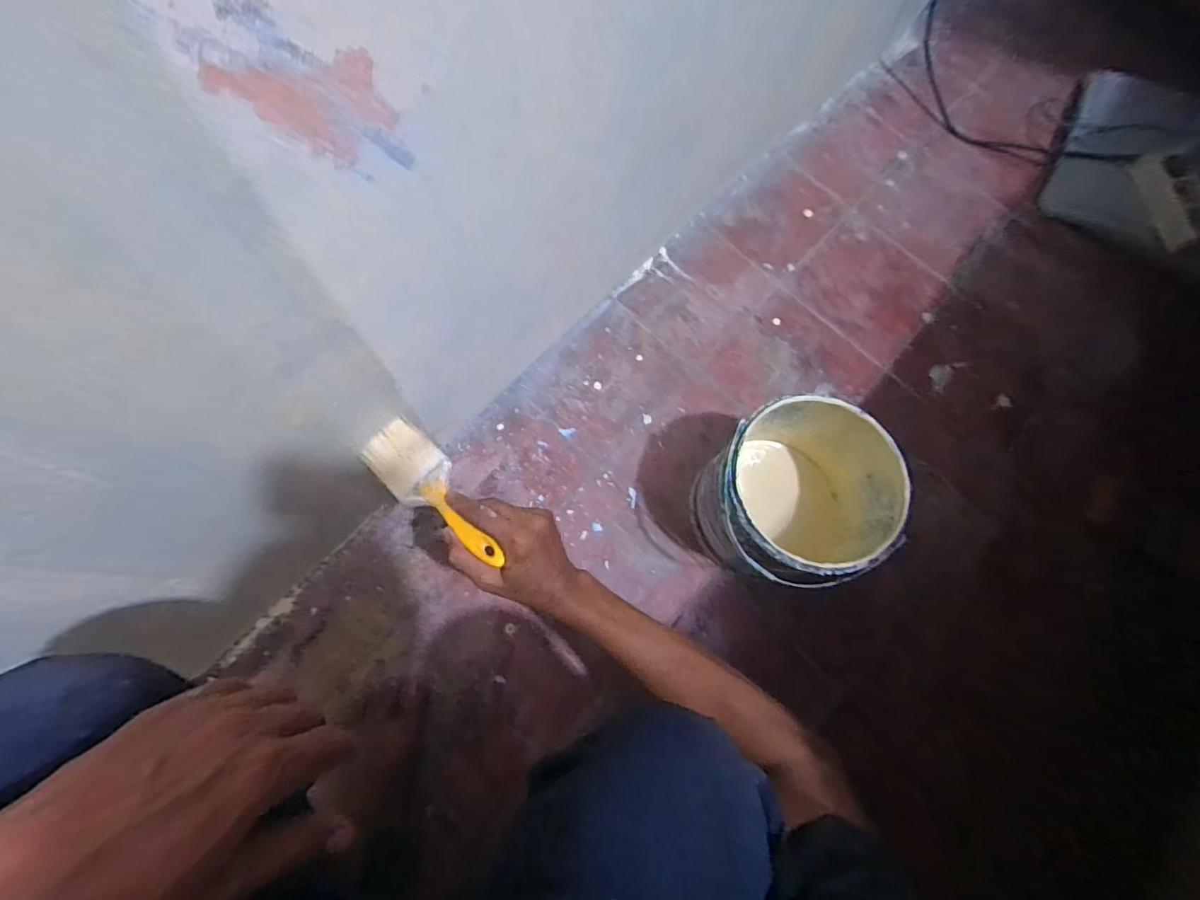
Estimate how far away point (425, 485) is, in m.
0.473
